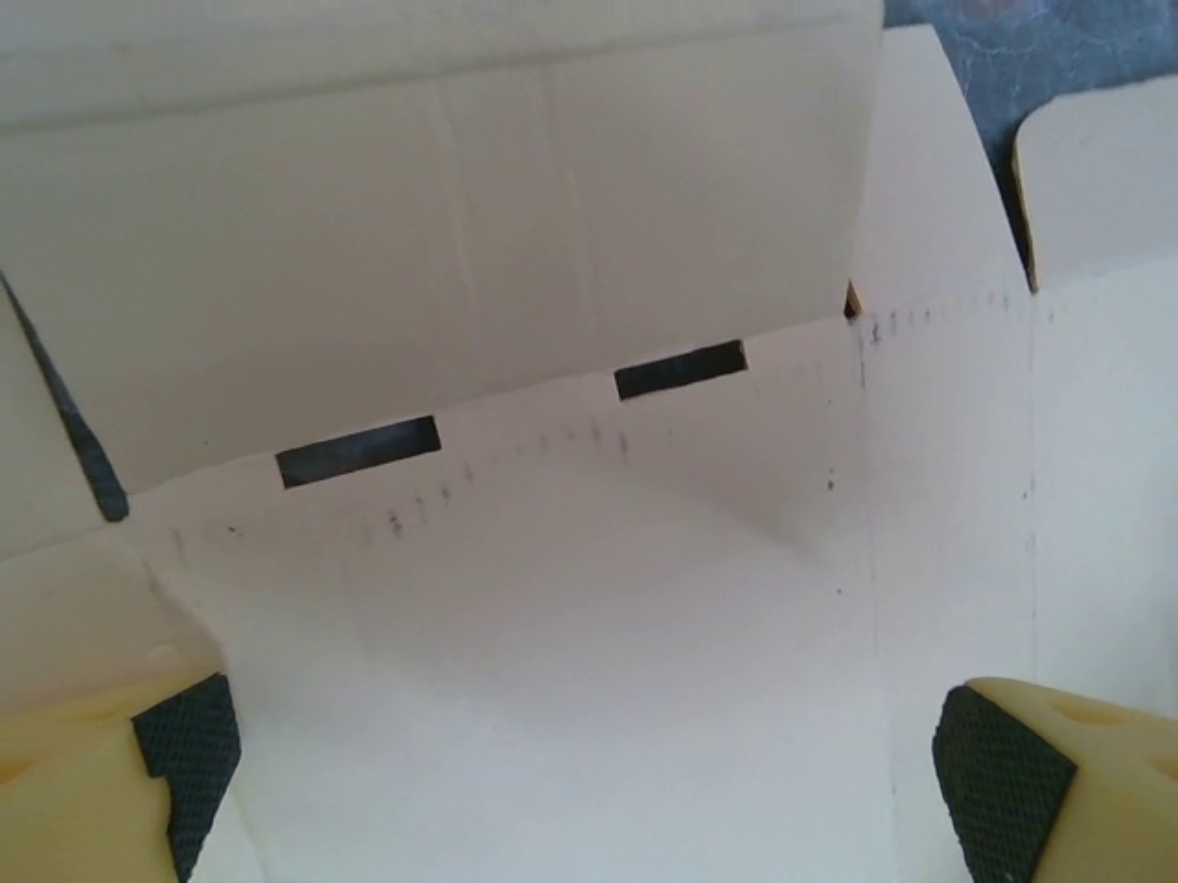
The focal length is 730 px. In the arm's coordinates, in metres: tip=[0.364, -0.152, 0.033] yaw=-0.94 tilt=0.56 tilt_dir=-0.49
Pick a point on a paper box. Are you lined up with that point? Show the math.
Paper box: pixel (553, 607)
Going straight down, the gripper lands at: (521, 641)
Error right in the picture ≈ 0.006 m
Error up in the picture ≈ 0.004 m
Picture right, in the arm's axes = (cos(yaw), sin(yaw)) = (cos(-0.94), sin(-0.94)) = (0.590, -0.808)
Picture up, in the arm's axes = (-sin(yaw), cos(yaw)) = (0.808, 0.590)
Move = error right * picture right + error up * picture up = 0.006 * (0.590, -0.808) + 0.004 * (0.808, 0.590) = (0.007, -0.002) m
Goal = tip + move = (0.364, -0.152) + (0.007, -0.002) = (0.371, -0.154) m
Length of the move = sqrt(0.007^2 + (-0.002)^2) = 0.007 m
Lined up (within 0.02 m)? 0.007 < 0.02, so yes
